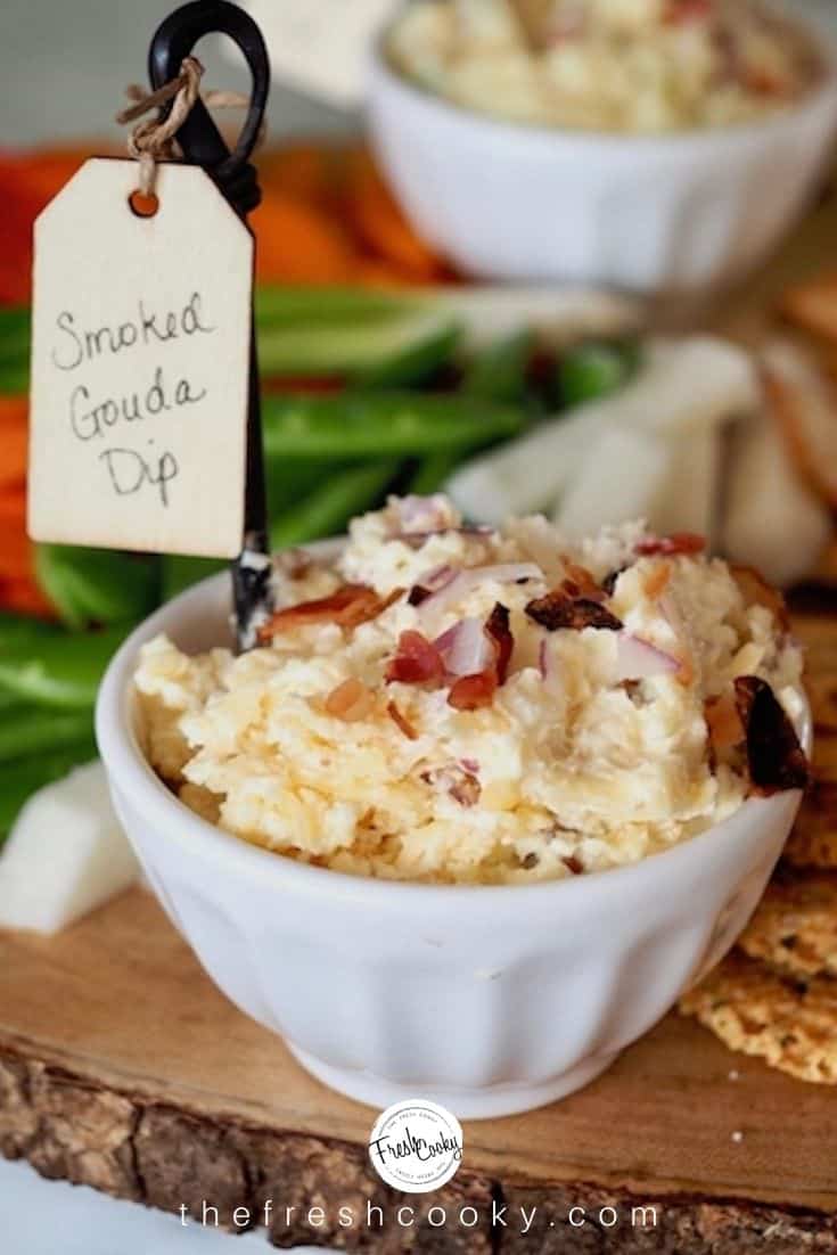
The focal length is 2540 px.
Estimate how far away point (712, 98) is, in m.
0.62
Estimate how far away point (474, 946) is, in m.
0.36
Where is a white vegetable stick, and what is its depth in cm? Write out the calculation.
Position in the image: (640, 404)
Edge pixels: (457, 505), (748, 357)
Size in pixels = √((748 - 457)² + (505 - 357)²) = 326 px
Actual size ≈ 7.2 cm
Distance = focal length × actual size / size in pixels = 2540 × 7.2 / 326 = 56.1 cm
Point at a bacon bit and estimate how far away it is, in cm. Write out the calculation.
Position in the image: (330, 610)
Edge pixels: (259, 629), (403, 591)
Size in pixels = √((403 - 259)² + (629 - 591)²) = 149 px
Actual size ≈ 2.3 cm
Distance = focal length × actual size / size in pixels = 2540 × 2.3 / 149 = 39.2 cm
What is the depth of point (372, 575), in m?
0.40
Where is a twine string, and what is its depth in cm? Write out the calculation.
Position in the image: (166, 128)
Edge pixels: (130, 155), (223, 90)
Size in pixels = √((223 - 130)² + (155 - 90)²) = 113 px
Actual size ≈ 1.6 cm
Distance = focal length × actual size / size in pixels = 2540 × 1.6 / 113 = 36.0 cm
